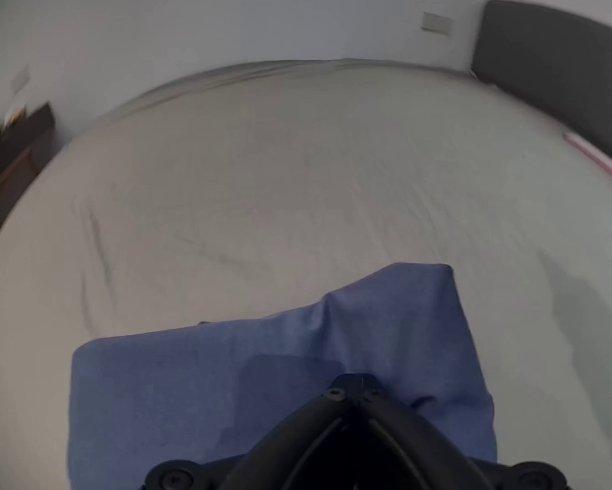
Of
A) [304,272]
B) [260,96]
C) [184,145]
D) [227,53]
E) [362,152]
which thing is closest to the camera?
[304,272]

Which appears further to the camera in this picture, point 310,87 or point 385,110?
point 310,87

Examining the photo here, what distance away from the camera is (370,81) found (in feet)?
2.127

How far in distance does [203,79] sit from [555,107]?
4.606ft

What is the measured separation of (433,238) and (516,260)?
0.290 ft

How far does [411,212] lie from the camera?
0.241 metres

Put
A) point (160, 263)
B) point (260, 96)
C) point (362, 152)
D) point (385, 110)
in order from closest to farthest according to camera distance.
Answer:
point (160, 263) → point (362, 152) → point (385, 110) → point (260, 96)

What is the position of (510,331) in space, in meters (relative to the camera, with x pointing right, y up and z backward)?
(0.152, -0.064, -0.144)

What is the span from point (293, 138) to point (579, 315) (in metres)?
0.422

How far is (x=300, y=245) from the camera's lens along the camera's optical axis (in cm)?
22.2

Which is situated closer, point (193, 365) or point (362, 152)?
point (193, 365)

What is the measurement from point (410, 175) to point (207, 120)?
1.390 ft

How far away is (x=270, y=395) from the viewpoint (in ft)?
0.437

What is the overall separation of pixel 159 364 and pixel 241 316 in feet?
0.232

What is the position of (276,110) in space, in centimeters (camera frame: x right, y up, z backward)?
(-6.8, 26.9, -47.8)

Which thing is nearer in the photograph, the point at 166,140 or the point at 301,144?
the point at 301,144

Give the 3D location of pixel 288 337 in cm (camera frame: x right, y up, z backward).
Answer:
(-1.2, -5.5, -15.0)

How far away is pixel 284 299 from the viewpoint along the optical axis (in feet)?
0.613

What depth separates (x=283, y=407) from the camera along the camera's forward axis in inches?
5.03

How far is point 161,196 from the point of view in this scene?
301mm

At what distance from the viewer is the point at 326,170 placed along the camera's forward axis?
301 mm

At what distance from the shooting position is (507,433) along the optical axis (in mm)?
96

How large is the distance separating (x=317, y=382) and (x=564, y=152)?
725mm
